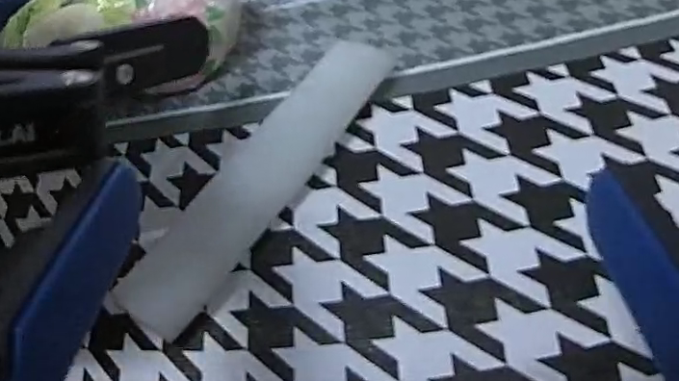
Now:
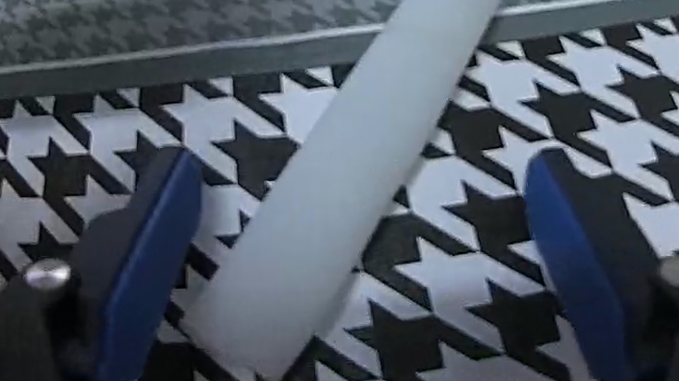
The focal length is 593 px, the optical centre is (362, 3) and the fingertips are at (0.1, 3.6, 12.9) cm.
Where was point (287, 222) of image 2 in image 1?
[192, 237]
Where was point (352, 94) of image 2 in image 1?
[255, 145]
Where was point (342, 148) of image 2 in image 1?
[242, 183]
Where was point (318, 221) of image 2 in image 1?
[217, 235]
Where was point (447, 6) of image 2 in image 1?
[344, 74]
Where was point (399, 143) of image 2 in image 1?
[286, 178]
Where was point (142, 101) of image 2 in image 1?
[128, 151]
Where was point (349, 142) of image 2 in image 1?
[248, 179]
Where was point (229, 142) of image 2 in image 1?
[179, 178]
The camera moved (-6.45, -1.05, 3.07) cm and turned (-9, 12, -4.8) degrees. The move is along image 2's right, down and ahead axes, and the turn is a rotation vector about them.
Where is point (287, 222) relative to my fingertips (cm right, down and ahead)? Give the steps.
Match in image 1: (192, 237)
Lens distortion: significant, but it mostly cancels in the depth
Without the rotation = (192, 237) rotated by (9, -12, 4.8) degrees = (42, 130)
Shift in x = 42 - 287 = -245 px
Pixels from centre = 42 - 362 = -320 px
Depth = (focal length * move right - pixels from centre * move ahead) / shift = (593 * (-6.45) - (-320) * 3.07) / (-245) = (-3824.85 - (-982.4)) / (-245) = -2842.45 / (-245) = 11.6 cm
Right of the camera ≈ -1.5 cm
Down from the camera ≈ 4.6 cm
Offset = (right, down, depth) - fingertips = (-1.5, 4.6, 11.6) - (0.1, 3.6, 12.9) = (-1.6, 1.0, -1.3) cm
Between the fingers? yes
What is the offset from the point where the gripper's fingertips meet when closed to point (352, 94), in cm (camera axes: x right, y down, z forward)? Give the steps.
Match in image 1: (255, 145)
Lens distortion: small
Without the rotation = (255, 145) rotated by (9, -12, 4.8) degrees = (116, 40)
Shift in x = 116 - 352 = -236 px
Pixels from centre = 116 - 362 = -246 px
Depth = (focal length * move right - pixels from centre * move ahead) / shift = (593 * (-6.45) - (-246) * 3.07) / (-236) = (-3824.85 - (-755.22)) / (-236) = -3069.63 / (-236) = 13.0 cm
Right of the camera = (x - centre x) * depth / focal length = (352 - 362) * 13.0 / 593 = -0.2 cm
Down from the camera = (y - centre y) * depth / focal length = (94 - 3) * 13.0 / 593 = 2.0 cm
Offset = (right, down, depth) - fingertips = (-0.2, 2.0, 13.0) - (0.1, 3.6, 12.9) = (-0.3, -1.6, 0.1) cm
Between the fingers? maybe
